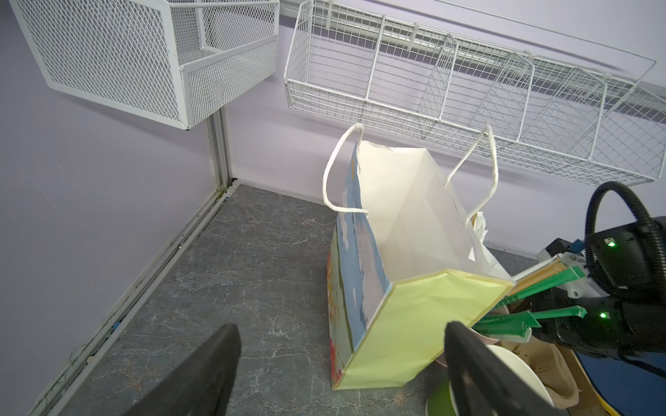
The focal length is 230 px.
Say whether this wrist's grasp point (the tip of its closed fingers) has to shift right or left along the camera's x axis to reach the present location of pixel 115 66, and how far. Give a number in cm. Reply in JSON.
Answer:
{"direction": "left", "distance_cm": 20.1}

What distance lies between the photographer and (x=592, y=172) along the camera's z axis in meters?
0.36

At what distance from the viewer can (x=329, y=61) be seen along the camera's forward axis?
45.5cm

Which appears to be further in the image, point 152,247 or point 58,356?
point 152,247

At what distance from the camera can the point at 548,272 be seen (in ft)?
1.06

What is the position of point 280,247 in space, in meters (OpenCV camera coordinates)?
(-0.121, 0.085, 0.501)

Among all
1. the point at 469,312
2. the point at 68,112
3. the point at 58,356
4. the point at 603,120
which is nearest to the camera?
the point at 469,312

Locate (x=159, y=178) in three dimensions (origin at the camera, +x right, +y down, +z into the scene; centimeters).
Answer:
(-33.5, -4.7, 44.1)

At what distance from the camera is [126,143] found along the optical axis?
0.36m

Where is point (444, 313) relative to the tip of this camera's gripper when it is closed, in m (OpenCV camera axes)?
(0.101, 0.044, 0.124)

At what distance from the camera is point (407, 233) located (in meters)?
0.38

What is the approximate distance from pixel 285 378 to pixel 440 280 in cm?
28.1

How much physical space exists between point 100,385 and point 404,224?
1.524ft

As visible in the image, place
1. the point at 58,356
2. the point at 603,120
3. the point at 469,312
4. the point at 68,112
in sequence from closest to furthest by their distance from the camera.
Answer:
the point at 469,312, the point at 68,112, the point at 58,356, the point at 603,120

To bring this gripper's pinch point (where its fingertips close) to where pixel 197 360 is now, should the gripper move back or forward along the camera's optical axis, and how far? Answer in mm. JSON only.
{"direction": "back", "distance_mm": 22}

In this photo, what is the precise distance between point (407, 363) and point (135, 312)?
1.349 feet

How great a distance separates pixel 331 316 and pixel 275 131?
40.4cm

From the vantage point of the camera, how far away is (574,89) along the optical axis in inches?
15.90

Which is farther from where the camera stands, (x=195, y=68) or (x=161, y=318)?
(x=161, y=318)

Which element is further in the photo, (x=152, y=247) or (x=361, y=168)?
(x=152, y=247)

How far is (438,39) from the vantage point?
39.3cm

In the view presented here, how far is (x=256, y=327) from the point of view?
1.249ft

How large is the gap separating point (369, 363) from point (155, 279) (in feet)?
1.30

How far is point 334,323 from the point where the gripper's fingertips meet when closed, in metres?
0.29

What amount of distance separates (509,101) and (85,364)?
2.711 feet

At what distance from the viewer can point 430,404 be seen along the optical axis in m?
0.33

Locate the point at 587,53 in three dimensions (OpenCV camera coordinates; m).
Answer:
(0.416, -0.237, 0.388)
